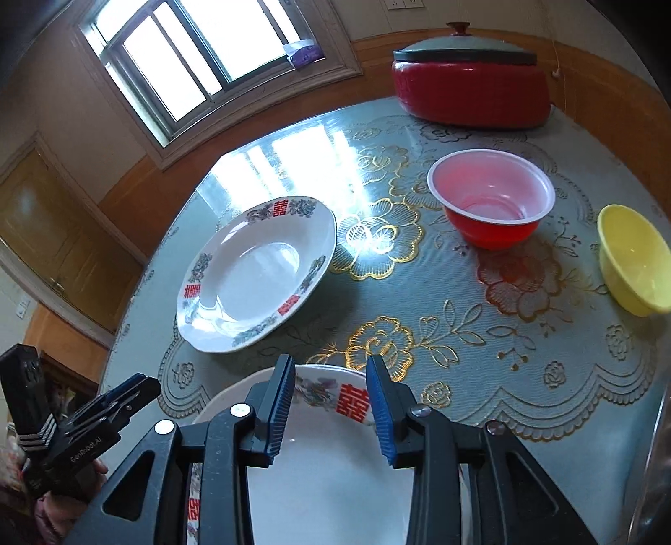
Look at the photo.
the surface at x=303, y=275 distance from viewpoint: 0.240 meters.
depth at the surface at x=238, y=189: 0.479 meters.
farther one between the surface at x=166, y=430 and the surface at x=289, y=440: The surface at x=289, y=440.
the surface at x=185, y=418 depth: 0.222 meters.
